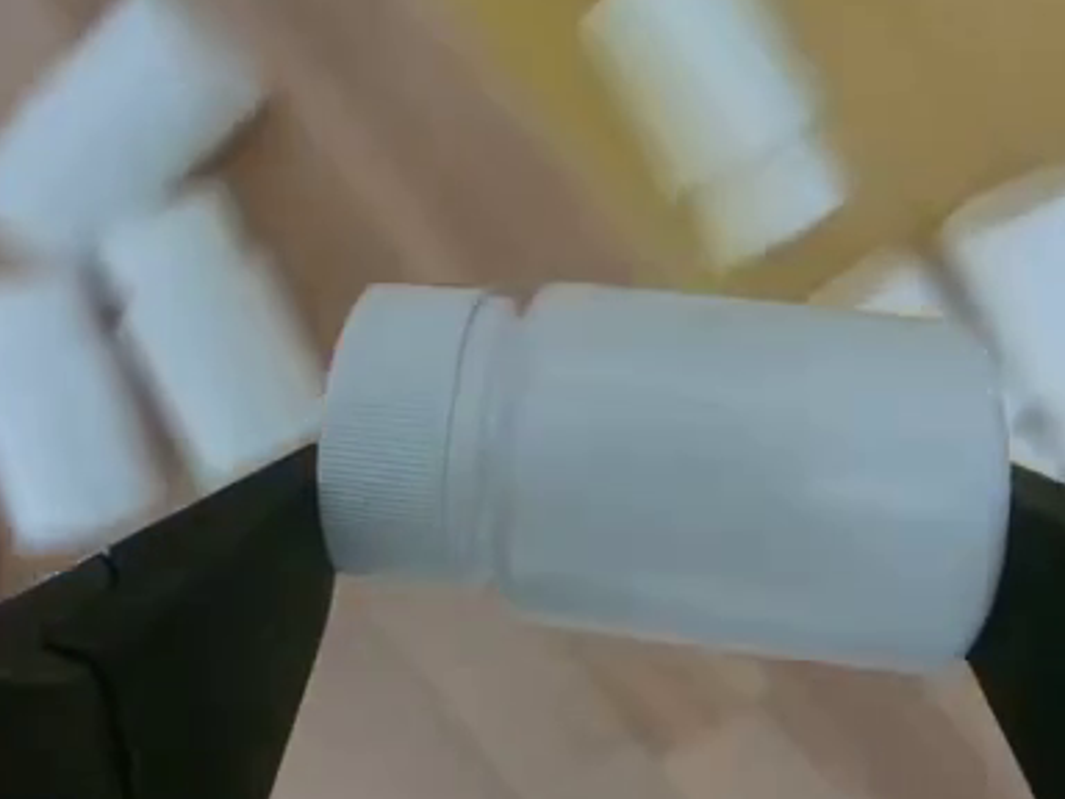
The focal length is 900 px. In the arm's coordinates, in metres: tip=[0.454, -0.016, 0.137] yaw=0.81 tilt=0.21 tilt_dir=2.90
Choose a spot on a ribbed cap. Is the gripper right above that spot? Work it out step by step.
Ribbed cap: pixel (384, 475)
Spot straight below the gripper: (635, 474)
Gap right in the image ≈ -0.025 m
Gap up in the image ≈ 0.006 m
Image right, in the arm's axes = (cos(yaw), sin(yaw)) = (cos(0.81), sin(0.81)) = (0.689, 0.724)
Image up, in the arm's axes = (-sin(yaw), cos(yaw)) = (-0.724, 0.689)
Move = gap right · image right + gap up · image up = -0.025 · (0.689, 0.724) + 0.006 · (-0.724, 0.689) = (-0.022, -0.014) m
Goal = tip + move = (0.454, -0.016) + (-0.022, -0.014) = (0.432, -0.030) m
Distance to move = √((-0.022)² + (-0.014)²) = 0.026 m
Lined up (within 0.02 m)? 0.026 ≥ 0.02, so no
